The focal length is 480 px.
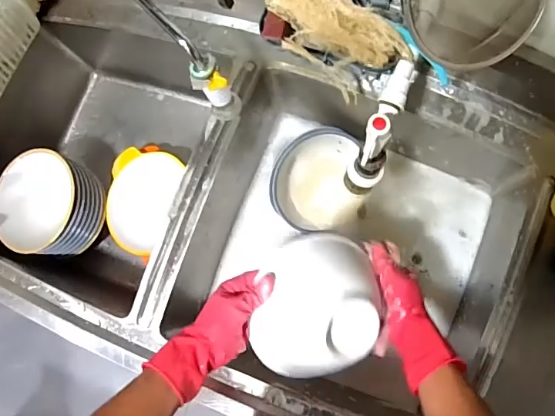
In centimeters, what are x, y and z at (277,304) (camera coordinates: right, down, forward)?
(0.0, 11.5, 55.7)

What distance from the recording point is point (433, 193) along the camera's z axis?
89.7cm

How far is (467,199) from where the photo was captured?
88.8cm

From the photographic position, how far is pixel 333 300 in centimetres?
53.8

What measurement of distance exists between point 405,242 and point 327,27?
0.49 metres

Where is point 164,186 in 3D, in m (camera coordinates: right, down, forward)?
(-0.213, -0.045, 0.888)

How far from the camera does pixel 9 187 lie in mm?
831

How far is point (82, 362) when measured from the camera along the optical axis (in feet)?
4.92

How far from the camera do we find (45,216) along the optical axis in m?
0.81

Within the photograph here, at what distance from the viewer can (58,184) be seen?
2.645ft

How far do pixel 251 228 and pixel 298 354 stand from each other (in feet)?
1.25

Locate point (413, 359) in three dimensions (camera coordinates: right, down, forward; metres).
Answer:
(0.169, 0.184, 0.547)

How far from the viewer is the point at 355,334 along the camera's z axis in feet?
1.79

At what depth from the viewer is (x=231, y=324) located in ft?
1.74
